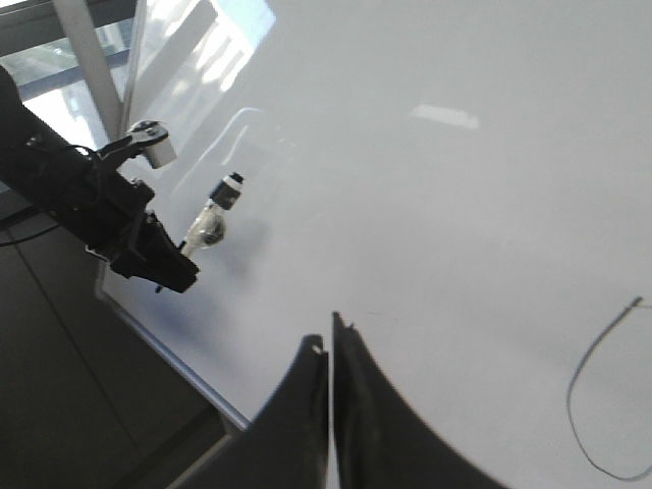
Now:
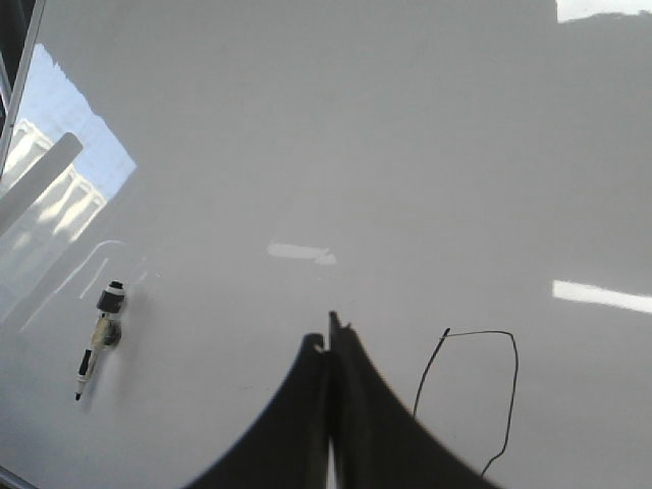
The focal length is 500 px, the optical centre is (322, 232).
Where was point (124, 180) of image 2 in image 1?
[266, 38]
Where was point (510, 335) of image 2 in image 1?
out of view
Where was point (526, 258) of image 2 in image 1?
out of view
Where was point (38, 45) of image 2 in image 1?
out of view
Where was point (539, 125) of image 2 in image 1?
out of view
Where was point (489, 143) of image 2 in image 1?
out of view
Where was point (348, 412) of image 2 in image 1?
on the gripper
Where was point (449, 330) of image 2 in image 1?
[642, 300]
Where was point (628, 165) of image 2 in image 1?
out of view
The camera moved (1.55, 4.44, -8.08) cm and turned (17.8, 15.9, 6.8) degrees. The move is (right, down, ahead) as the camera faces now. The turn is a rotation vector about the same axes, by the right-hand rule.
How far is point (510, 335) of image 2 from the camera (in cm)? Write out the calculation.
Match in image 1: out of view, so can't triangulate
Depth ≈ 40.0 cm
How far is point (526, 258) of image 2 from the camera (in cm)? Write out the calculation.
Match in image 1: out of view, so can't triangulate
Depth ≈ 40.7 cm
